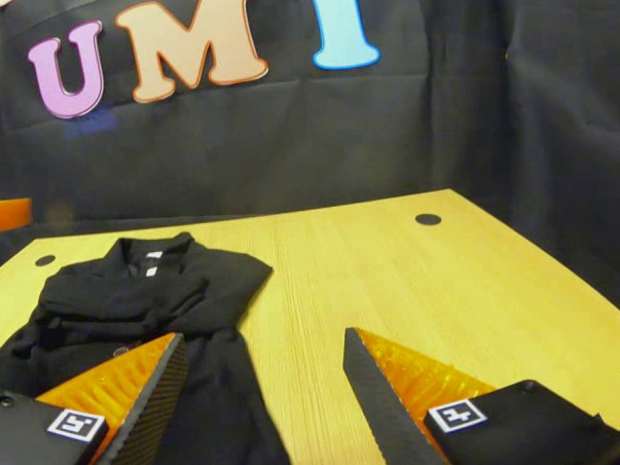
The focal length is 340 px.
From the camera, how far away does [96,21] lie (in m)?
0.608

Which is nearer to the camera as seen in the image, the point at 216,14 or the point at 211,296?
the point at 211,296

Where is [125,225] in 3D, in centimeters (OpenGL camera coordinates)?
(-54.2, 2.1, -90.1)

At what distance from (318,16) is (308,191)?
51.0 cm

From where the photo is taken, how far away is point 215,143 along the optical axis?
2.662 ft

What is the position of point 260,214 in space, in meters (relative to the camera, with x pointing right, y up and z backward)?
(-0.130, 0.056, -0.899)

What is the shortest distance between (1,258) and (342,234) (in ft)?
4.026

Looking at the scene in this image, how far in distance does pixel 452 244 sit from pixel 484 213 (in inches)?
7.01

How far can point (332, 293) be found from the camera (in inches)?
17.45

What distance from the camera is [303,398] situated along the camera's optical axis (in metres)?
0.279

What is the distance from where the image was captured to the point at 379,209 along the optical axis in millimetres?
718

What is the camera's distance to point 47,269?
53.9 centimetres

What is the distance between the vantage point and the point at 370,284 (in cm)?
45.5

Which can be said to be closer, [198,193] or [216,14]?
[216,14]

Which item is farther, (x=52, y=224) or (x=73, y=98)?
(x=52, y=224)

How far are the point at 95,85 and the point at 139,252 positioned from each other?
0.563m

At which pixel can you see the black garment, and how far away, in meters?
(148, 302), 0.365 meters

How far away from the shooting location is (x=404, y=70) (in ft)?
2.391

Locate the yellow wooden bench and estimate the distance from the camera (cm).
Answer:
(426, 282), 44.6 cm
